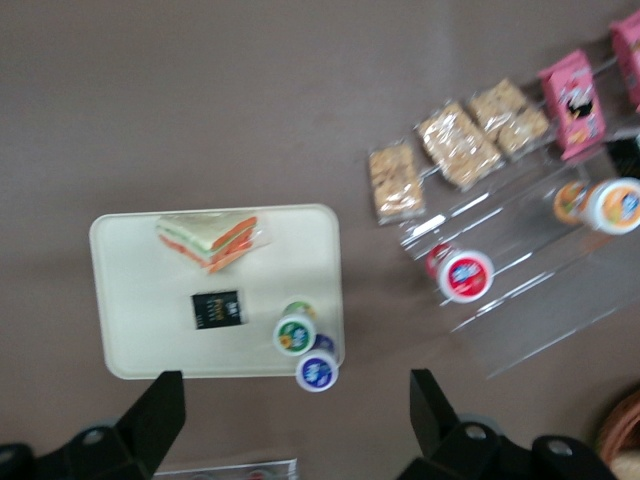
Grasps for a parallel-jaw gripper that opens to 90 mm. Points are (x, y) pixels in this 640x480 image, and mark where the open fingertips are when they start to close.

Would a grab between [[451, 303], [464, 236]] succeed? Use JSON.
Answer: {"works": true}

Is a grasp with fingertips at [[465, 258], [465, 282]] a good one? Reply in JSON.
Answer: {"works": false, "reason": "too_narrow"}

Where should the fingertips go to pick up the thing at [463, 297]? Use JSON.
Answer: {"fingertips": [[437, 297], [478, 242]]}

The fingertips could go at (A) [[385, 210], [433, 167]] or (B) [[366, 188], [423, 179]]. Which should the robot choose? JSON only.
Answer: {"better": "B", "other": "finger_hits_object"}

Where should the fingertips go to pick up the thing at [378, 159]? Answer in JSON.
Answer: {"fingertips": [[364, 187], [424, 175]]}

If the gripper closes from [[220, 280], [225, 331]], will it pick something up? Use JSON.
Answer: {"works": true}

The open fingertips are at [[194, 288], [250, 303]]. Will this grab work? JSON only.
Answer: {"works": true}

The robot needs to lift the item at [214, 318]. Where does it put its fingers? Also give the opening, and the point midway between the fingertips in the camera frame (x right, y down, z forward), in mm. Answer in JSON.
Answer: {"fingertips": [[218, 282], [225, 328]], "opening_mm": 74, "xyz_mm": [-159, 101, 598]}

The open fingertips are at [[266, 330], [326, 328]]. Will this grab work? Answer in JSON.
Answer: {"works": true}

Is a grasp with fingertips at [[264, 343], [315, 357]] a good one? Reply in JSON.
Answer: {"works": false, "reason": "slips"}

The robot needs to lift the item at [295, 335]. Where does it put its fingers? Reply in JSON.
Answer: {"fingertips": [[270, 321], [321, 335]]}

